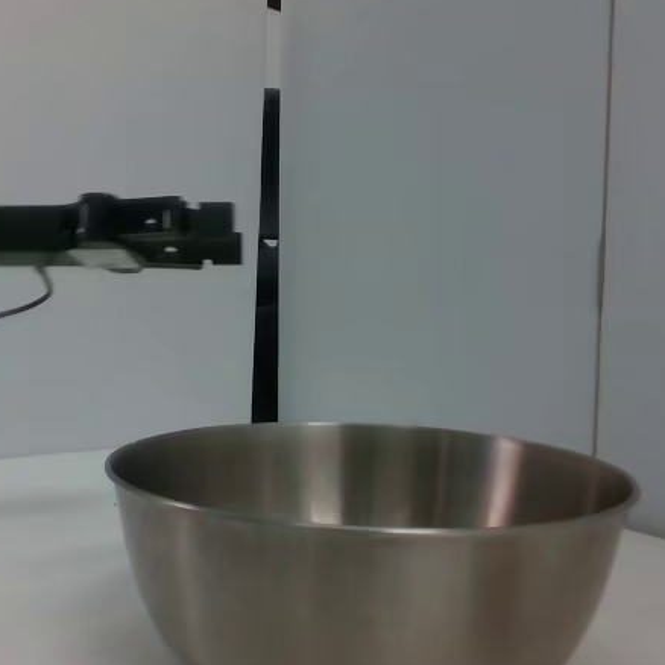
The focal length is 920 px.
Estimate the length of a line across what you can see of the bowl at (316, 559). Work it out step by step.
Actual size ≈ 18.3 cm
Opposite edges: (131, 559), (612, 559)
Size in the image = 612 − 131 = 481 px
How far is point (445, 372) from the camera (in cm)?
79.6
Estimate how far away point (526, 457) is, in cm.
45.0
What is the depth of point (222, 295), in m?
0.959
